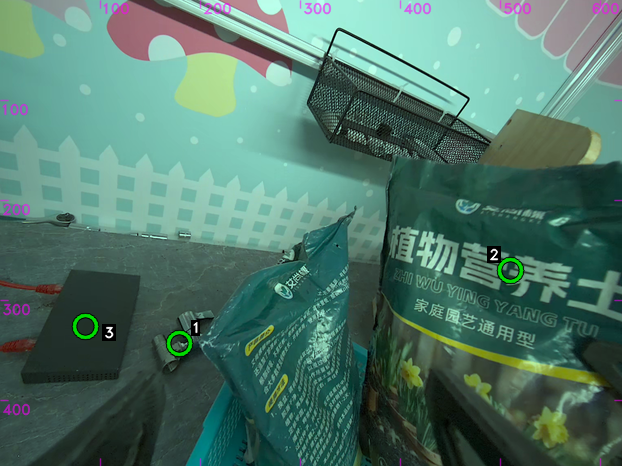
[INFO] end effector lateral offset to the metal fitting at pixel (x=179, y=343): Left by 170mm.
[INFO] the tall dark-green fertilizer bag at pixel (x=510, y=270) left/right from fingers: Right by 176mm.
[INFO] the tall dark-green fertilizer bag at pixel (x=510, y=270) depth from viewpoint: 219mm.
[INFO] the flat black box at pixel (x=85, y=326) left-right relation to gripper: Left.
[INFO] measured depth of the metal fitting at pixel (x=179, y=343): 423mm.
